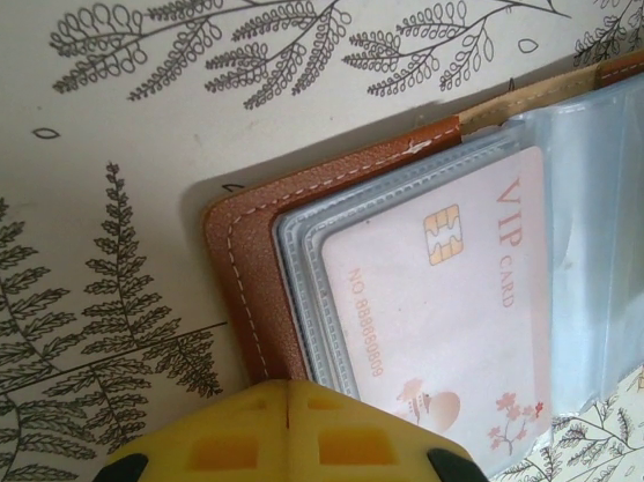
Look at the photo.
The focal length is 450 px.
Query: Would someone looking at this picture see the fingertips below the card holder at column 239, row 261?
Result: Yes.
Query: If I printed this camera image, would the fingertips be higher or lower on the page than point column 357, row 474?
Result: In the camera image, the fingertips appear higher than point column 357, row 474.
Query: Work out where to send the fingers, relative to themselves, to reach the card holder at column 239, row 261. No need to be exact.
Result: It's 9 millimetres to the left, 32 millimetres up and 1 millimetre forward.
